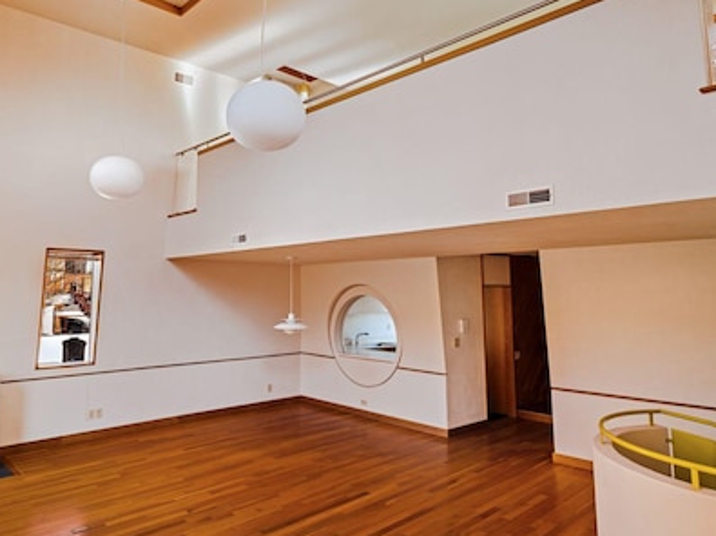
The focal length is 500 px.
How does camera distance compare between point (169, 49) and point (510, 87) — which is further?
point (169, 49)

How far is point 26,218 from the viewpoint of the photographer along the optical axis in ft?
19.5

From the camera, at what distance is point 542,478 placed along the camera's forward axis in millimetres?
5595

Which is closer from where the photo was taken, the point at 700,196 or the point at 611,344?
the point at 700,196

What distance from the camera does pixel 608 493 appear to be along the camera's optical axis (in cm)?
380

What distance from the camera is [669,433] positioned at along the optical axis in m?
4.44

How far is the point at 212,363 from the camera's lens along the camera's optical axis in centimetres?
788

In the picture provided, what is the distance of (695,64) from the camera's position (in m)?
2.97

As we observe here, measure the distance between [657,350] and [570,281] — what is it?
107 cm

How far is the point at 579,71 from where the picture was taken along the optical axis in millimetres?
3346

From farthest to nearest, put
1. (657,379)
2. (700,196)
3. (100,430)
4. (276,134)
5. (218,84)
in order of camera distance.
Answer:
(218,84), (100,430), (657,379), (700,196), (276,134)

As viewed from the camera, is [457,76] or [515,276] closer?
[457,76]

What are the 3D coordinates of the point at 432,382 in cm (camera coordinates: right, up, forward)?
(99, -158, 728)

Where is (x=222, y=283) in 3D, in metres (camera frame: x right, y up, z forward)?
(-2.28, -0.24, 8.09)

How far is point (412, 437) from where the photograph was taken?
7045 millimetres

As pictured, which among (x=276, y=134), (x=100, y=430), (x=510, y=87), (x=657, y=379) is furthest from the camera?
(x=100, y=430)

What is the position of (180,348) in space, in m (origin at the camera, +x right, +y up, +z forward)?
(-2.74, -1.22, 7.46)

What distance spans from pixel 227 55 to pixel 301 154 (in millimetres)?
3580

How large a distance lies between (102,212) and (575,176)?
19.6 feet

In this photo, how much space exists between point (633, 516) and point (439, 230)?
2.28 m

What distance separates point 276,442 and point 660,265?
4859 millimetres

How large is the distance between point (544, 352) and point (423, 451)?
3.24m

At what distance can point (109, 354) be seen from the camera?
667 centimetres
